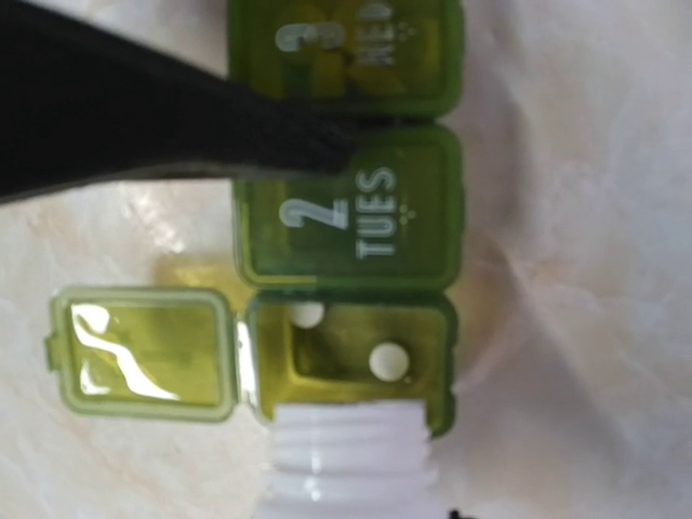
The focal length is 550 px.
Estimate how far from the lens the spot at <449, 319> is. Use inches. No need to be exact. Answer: 4 inches
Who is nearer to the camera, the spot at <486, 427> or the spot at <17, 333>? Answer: The spot at <486, 427>
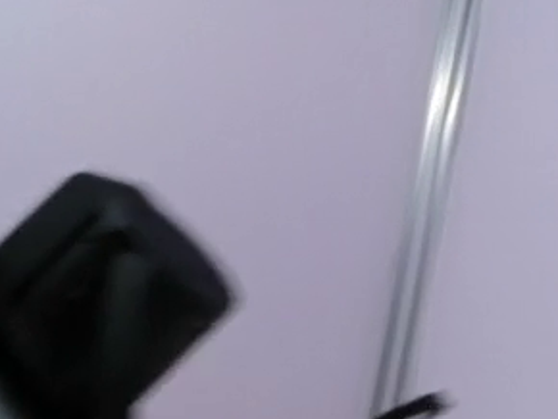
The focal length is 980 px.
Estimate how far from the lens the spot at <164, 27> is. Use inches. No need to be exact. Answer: 35 inches
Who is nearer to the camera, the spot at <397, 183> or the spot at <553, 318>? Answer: The spot at <553, 318>
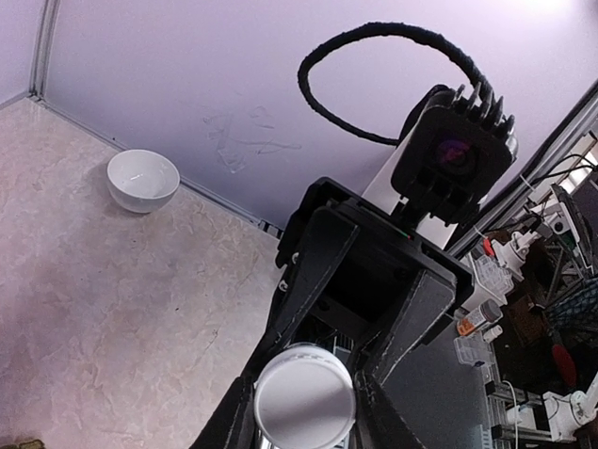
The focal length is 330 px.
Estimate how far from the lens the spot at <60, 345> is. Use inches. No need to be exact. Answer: 12 inches
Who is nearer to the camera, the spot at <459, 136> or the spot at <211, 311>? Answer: The spot at <459, 136>
